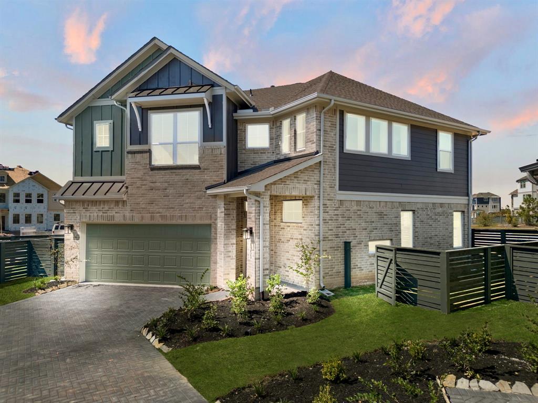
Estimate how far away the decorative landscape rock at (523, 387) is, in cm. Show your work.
Endpoints: (511, 390), (531, 391)
Real size ≈ 28.4 cm
Apparent size = √((531 - 511)² + (391 - 390)²) = 20 px
Focal length ≈ 320 px
Depth = focal length · real size / apparent size = 320 · 28.4 / 20 = 454.4 cm
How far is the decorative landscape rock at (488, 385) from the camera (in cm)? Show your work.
Endpoints: (478, 384), (498, 389)
Real size ≈ 30.1 cm
Apparent size = √((498 - 478)² + (389 - 384)²) = 21 px
Depth = focal length · real size / apparent size = 320 · 30.1 / 21 = 458.7 cm
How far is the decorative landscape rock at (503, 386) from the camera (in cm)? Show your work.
Endpoints: (495, 385), (510, 385)
Real size ≈ 20.6 cm
Apparent size = 510 - 495 = 15 px
Depth = focal length · real size / apparent size = 320 · 20.6 / 15 = 439.5 cm
